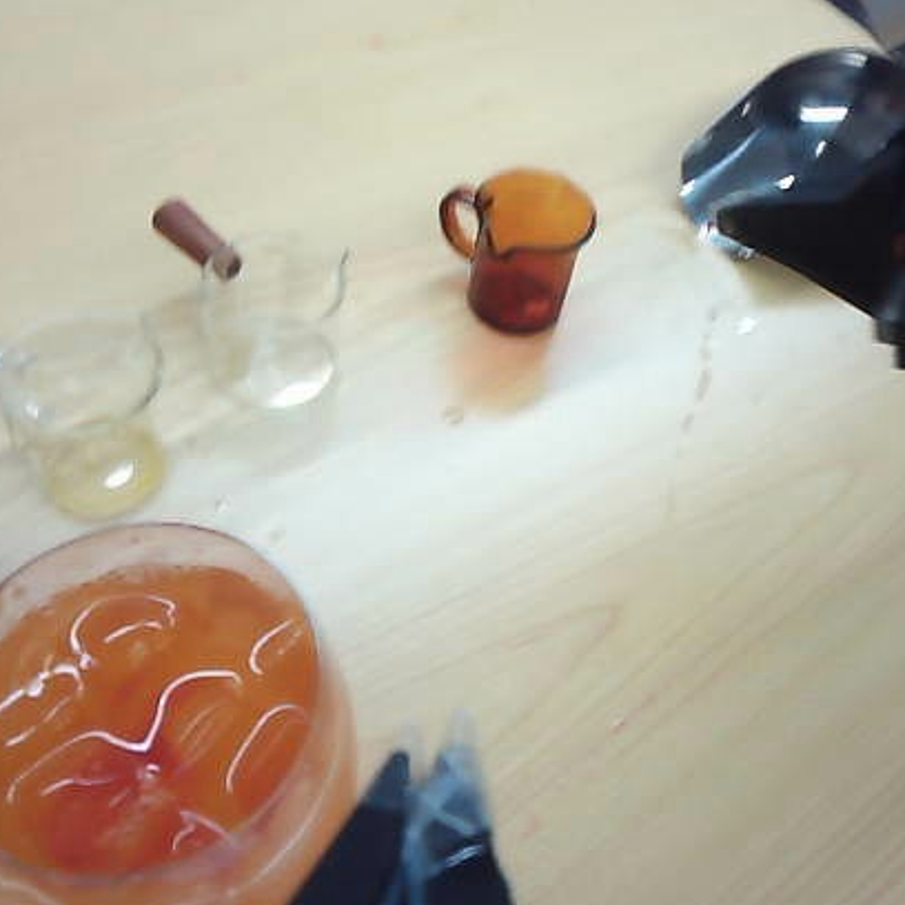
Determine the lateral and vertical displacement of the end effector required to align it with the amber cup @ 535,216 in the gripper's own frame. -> 14 mm to the right, then 83 mm down
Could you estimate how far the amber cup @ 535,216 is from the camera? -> approximately 487 mm
